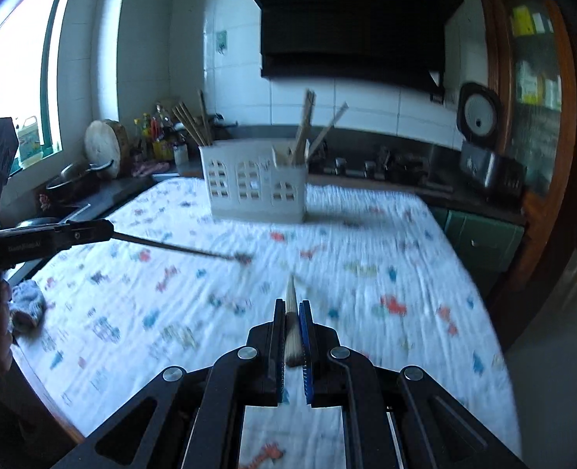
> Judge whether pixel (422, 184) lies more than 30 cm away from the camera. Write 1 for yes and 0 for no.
1
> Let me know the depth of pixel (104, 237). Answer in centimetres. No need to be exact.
16 cm
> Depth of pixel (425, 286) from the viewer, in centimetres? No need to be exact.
29 cm
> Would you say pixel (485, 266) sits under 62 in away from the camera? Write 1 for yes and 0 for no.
1
